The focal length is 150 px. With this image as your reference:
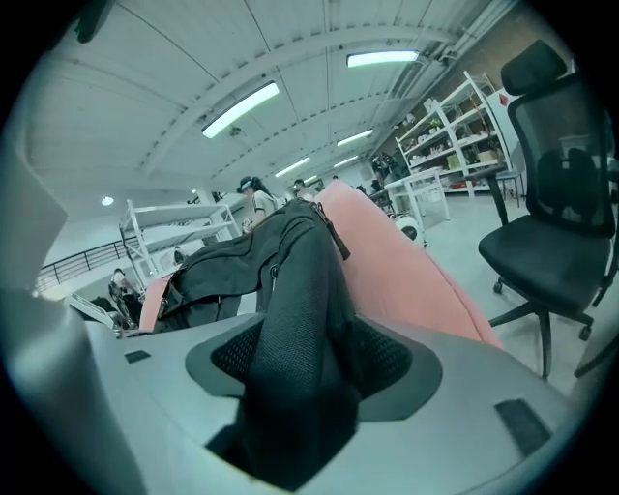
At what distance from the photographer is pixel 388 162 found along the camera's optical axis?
2565 millimetres

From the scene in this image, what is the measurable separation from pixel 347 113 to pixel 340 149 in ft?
7.272

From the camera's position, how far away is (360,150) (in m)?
5.317

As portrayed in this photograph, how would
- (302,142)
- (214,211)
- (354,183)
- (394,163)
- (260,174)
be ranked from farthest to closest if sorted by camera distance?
(354,183) > (260,174) > (302,142) > (214,211) > (394,163)

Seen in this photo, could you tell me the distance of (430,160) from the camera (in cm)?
280.8

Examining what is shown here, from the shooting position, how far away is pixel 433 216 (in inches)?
83.15

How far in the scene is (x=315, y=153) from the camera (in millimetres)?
4911

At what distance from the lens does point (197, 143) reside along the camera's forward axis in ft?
6.469

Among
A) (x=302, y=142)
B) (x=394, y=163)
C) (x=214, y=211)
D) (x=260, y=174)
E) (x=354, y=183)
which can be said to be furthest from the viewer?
(x=354, y=183)

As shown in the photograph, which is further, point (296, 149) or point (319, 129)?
point (296, 149)

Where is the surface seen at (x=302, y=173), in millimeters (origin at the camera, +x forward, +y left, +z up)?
(5822, 308, 3083)

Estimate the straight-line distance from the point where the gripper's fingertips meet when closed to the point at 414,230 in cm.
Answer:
171.9

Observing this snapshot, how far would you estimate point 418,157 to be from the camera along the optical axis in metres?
3.110

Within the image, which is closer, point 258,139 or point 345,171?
point 258,139

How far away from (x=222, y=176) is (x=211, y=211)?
1.484m

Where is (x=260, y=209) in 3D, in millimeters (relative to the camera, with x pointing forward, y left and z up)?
(1379, 481, 364)

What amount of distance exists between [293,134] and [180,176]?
2.938 meters

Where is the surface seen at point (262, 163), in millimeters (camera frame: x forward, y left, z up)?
(4100, 1463, 2570)

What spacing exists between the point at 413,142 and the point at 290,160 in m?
3.937

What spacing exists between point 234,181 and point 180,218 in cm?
264.5

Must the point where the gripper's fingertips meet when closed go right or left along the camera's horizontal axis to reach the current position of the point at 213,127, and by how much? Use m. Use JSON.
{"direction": "left", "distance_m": 1.322}

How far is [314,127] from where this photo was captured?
3.247 meters

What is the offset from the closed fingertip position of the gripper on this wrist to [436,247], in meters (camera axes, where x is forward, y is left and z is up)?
(1.207, -1.406, 0.043)

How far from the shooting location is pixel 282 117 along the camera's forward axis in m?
2.444

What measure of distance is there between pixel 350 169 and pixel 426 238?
4941 millimetres

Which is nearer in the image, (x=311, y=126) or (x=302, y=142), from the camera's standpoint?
(x=311, y=126)
